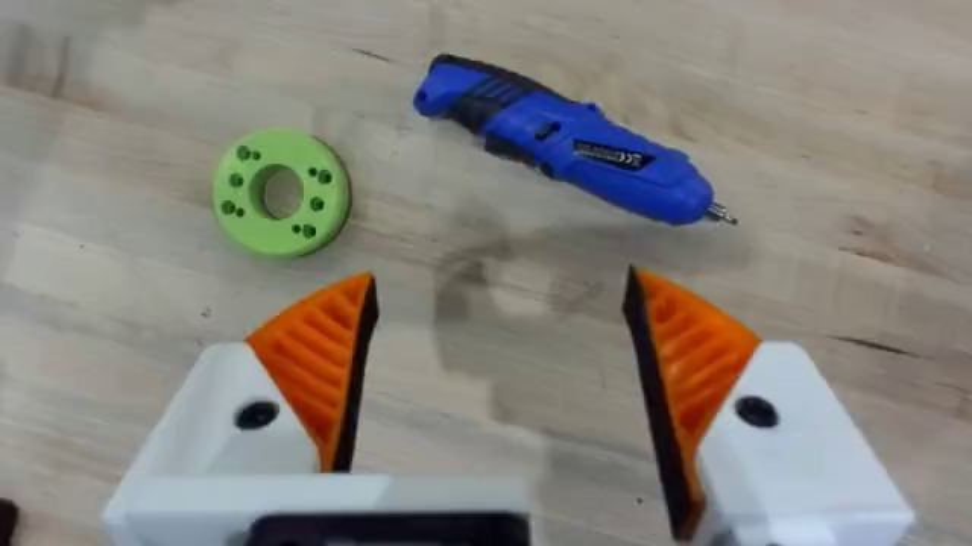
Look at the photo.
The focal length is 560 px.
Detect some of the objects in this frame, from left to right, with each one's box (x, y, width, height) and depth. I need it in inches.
- green plastic ring: [213, 129, 138, 127]; 14.8 in
- blue electric screwdriver: [415, 55, 323, 169]; 13.8 in

